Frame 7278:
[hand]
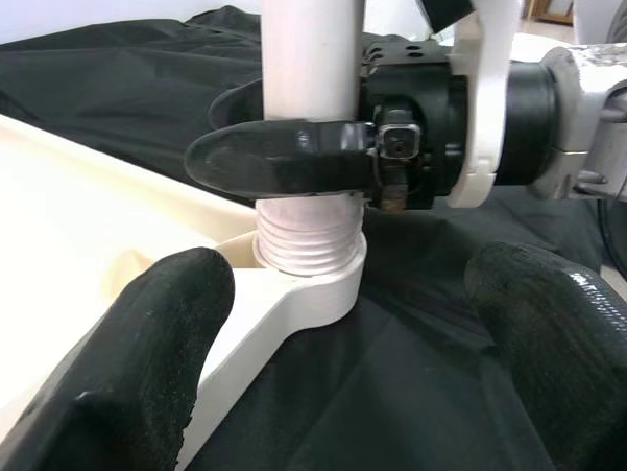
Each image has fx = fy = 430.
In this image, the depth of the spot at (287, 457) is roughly 5.9 inches.
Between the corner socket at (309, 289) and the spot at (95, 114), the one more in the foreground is the corner socket at (309, 289).
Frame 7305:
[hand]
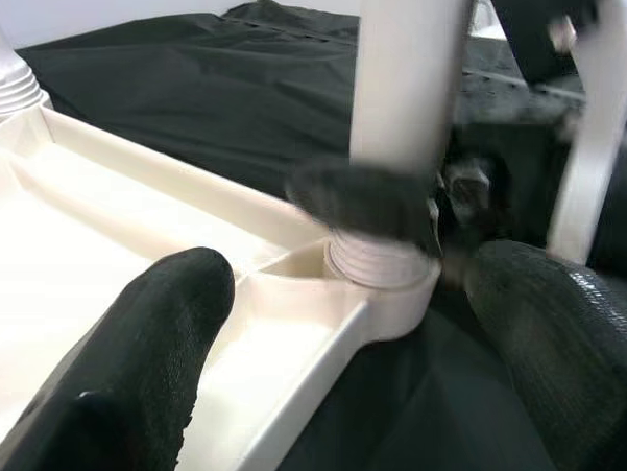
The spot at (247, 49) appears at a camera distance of 17.9 inches.
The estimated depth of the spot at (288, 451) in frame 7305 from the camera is 5.9 inches.
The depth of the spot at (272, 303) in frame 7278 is 6.8 inches.
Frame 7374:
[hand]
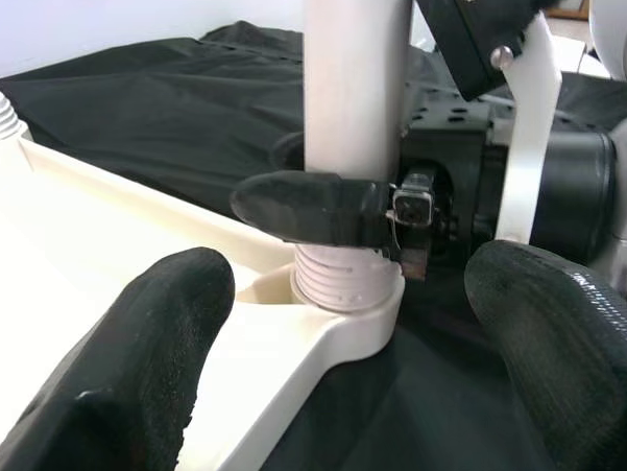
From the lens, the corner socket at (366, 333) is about 7.4 inches away.
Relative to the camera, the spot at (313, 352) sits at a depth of 6.8 inches.
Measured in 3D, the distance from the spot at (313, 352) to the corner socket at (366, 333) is 1.1 inches.
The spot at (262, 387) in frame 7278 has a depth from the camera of 6.8 inches.
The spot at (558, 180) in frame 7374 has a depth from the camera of 5.3 inches.
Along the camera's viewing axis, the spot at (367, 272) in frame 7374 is 6.9 inches out.
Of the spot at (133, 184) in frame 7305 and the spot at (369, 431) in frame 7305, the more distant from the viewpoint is the spot at (133, 184) in frame 7305.
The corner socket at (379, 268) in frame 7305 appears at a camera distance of 6.5 inches.
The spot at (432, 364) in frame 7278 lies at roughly 7.2 inches from the camera.
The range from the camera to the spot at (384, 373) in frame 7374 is 7.4 inches.
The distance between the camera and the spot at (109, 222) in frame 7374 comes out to 10.1 inches.
